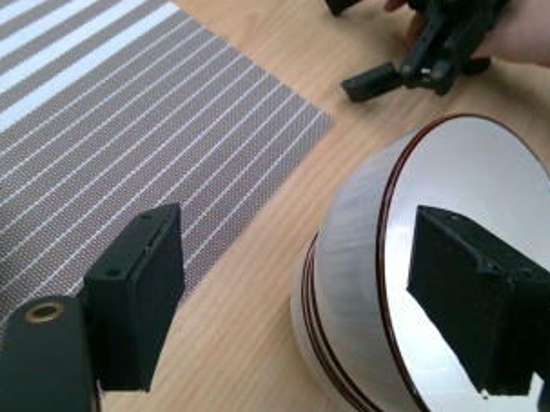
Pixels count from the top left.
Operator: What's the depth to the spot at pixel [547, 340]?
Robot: 68 millimetres
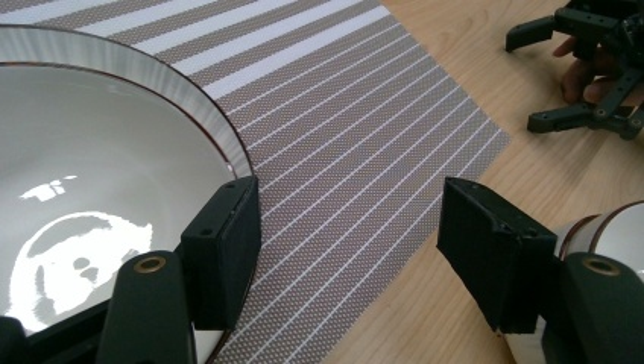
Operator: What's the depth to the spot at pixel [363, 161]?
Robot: 219 millimetres
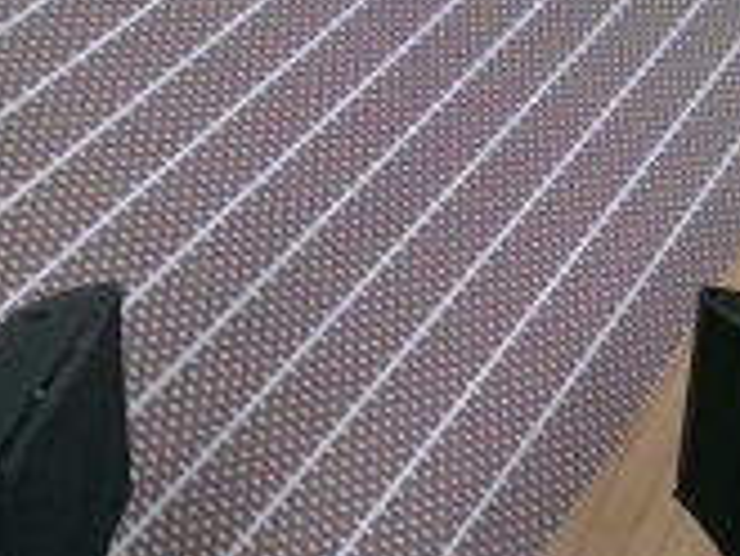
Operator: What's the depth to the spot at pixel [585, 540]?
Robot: 160 millimetres
